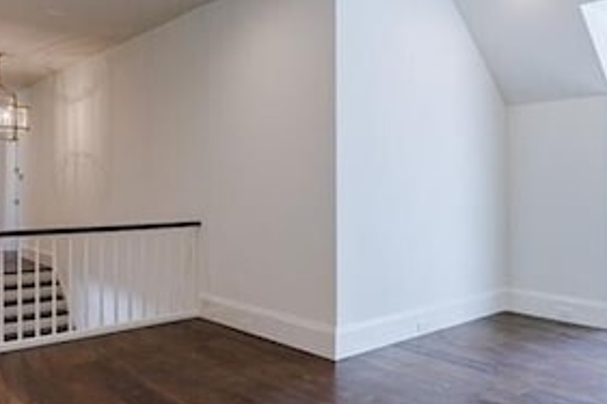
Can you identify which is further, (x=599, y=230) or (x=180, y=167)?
(x=180, y=167)

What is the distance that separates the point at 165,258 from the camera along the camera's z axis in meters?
5.97

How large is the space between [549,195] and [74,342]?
4.14 meters

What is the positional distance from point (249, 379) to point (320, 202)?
1272 millimetres

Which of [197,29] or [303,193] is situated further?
[197,29]

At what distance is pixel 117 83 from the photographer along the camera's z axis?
24.7 feet

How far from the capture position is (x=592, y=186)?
456cm

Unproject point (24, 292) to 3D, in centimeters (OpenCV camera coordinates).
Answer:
(-346, 117, 881)

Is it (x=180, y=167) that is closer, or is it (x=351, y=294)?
(x=351, y=294)

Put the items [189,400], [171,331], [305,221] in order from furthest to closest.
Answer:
[171,331] > [305,221] > [189,400]

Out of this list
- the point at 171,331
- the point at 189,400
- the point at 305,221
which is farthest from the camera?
the point at 171,331

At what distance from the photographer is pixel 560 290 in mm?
4841

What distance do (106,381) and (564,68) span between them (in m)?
4.14

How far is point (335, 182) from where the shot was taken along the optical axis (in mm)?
4142

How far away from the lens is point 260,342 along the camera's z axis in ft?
15.8

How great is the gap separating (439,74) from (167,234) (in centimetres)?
298

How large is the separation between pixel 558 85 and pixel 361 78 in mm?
1885

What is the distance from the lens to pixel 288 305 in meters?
4.65

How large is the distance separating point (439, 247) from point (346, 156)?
1273 millimetres

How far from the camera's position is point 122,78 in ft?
24.3

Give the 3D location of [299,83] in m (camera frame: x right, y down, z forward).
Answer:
(0.01, -0.91, 4.47)

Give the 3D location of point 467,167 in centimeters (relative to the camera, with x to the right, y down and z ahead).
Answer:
(152, -32, 502)

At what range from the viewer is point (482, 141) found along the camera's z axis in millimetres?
5157
